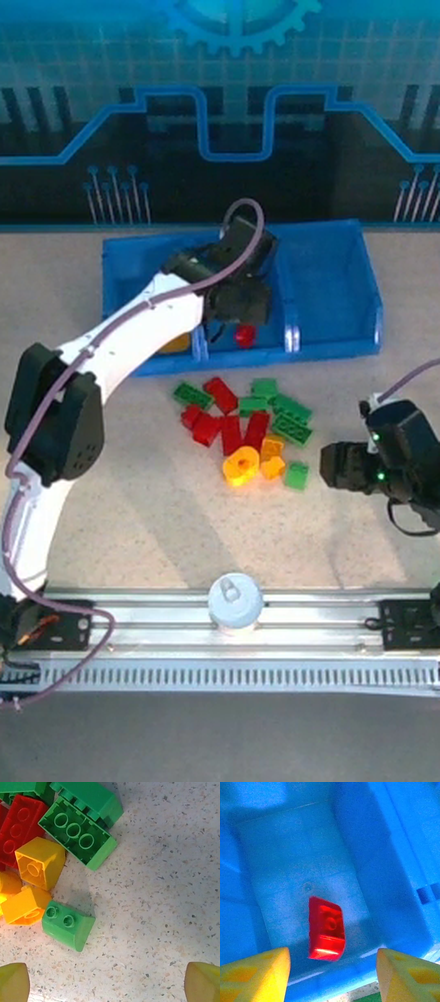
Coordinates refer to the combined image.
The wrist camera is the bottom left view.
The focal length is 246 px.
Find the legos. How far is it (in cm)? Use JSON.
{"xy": [27, 826], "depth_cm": 22.1}
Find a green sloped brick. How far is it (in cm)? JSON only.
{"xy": [67, 924], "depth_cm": 18.1}
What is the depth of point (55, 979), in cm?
20.8
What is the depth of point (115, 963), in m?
0.195
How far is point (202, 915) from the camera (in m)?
0.181
